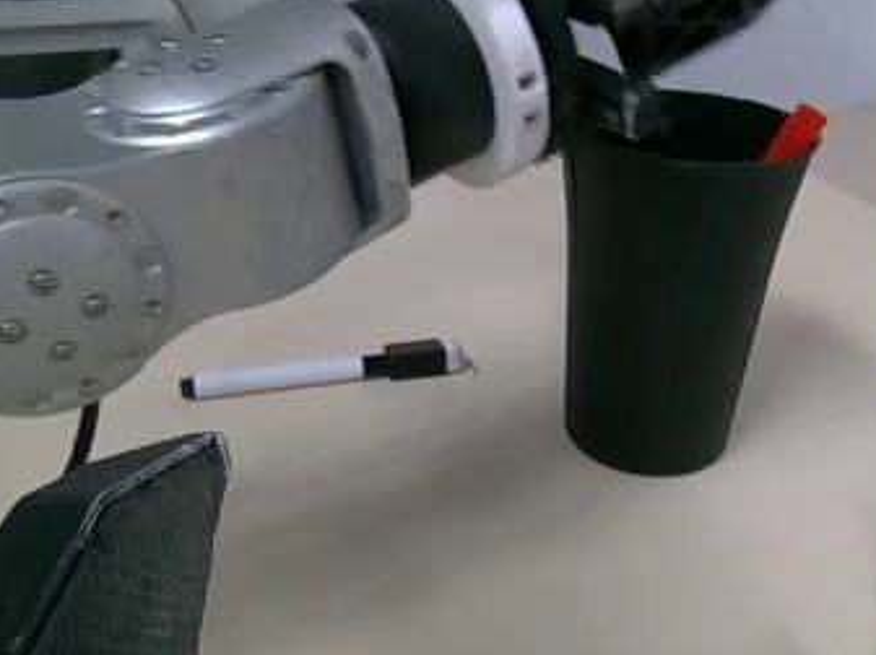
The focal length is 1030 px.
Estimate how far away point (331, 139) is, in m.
0.221
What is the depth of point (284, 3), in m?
0.227
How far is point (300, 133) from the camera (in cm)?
21.3
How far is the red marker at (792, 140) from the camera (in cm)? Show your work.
Real span ~ 1.9 cm
Edge pixels: (773, 160), (820, 112)
Span in the image = sqrt((820 - 773)**2 + (160 - 112)**2) = 67 px
Distance = focal length * real span / span in the image = 1030 * 1.9 / 67 = 29.2 cm
